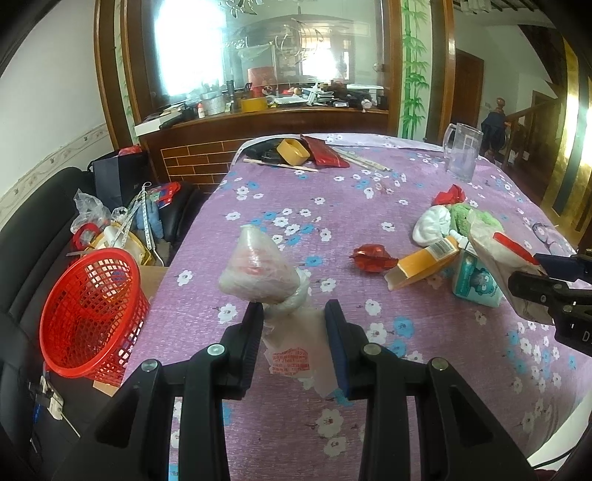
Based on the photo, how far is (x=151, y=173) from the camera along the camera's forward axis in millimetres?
1032

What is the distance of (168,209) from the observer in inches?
33.62

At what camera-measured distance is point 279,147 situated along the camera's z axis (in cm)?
47.9

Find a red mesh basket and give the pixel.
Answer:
(89, 315)

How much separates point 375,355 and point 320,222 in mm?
283

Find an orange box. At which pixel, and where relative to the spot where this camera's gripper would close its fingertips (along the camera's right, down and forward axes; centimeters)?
[422,265], offset (13.5, -1.6, 8.3)

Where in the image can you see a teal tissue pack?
[476,281]

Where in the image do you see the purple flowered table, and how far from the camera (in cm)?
(281, 426), 14.5 cm

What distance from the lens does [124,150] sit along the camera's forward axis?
0.863 metres

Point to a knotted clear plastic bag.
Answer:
(259,272)

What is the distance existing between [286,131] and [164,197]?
0.604m

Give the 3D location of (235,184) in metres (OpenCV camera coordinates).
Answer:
(-0.121, -0.128, 0.439)

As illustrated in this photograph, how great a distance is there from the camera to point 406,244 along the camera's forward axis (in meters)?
0.298

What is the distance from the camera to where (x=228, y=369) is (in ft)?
0.238

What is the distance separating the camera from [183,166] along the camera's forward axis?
0.983 m

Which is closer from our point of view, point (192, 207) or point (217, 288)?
point (217, 288)

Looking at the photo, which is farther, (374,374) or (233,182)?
(233,182)

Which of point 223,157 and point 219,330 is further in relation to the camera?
point 223,157

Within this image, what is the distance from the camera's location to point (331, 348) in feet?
0.298

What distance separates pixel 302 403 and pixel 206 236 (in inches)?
10.37

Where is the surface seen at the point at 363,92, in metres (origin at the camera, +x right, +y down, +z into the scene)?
(0.291, -0.651, 0.763)

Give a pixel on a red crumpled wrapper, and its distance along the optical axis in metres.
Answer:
[372,257], 0.227 metres

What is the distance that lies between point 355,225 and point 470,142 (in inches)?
17.63
